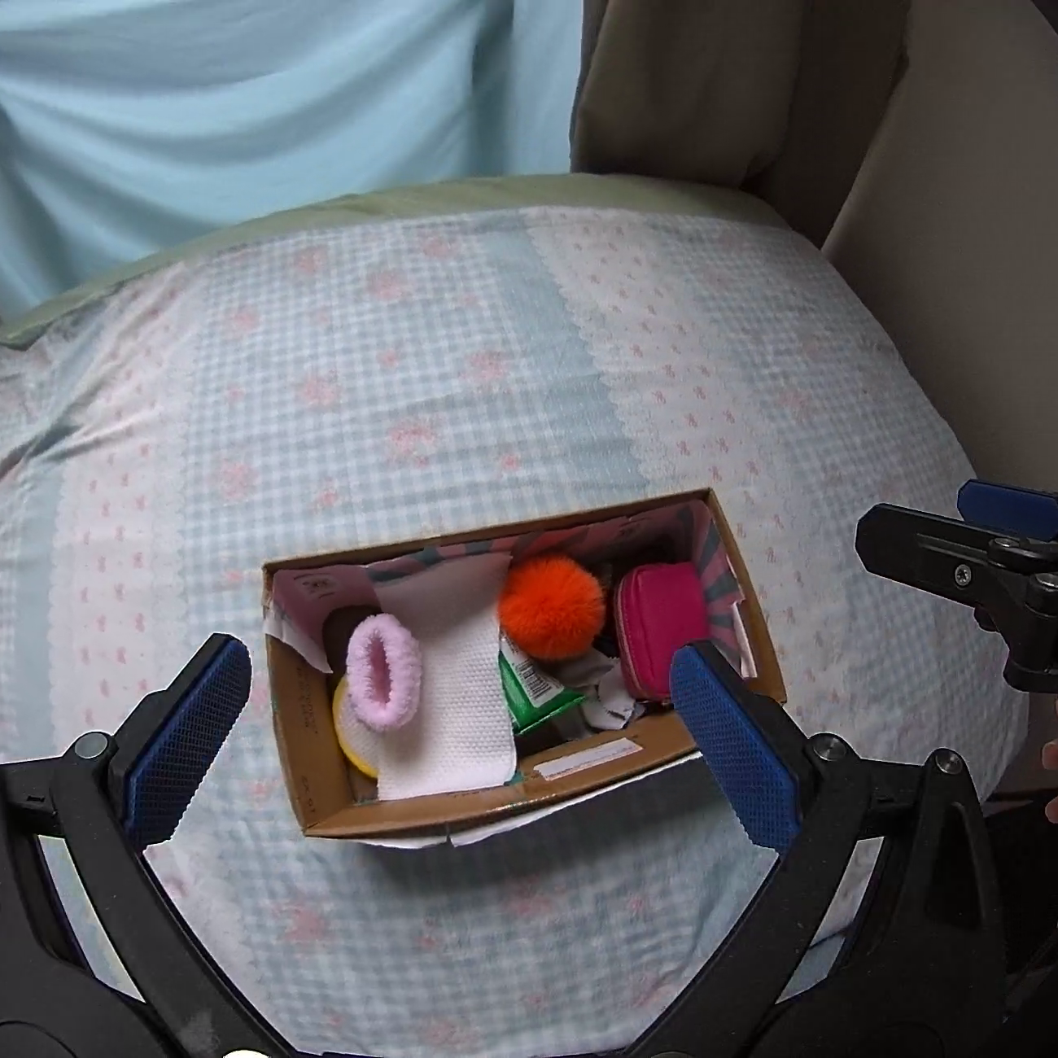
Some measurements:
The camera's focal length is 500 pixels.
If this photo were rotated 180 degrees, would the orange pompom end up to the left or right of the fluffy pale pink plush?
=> left
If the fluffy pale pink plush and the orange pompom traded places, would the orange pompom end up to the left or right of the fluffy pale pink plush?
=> left
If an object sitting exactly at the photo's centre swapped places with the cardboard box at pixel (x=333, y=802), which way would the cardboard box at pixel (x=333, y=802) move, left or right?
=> right
